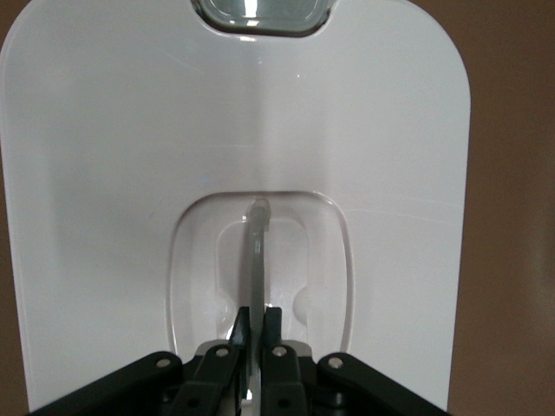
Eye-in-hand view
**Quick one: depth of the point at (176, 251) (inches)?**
7.6in

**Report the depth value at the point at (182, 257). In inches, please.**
7.6in

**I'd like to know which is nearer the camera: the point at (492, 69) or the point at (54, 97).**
The point at (54, 97)

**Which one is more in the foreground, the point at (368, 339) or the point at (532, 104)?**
The point at (368, 339)

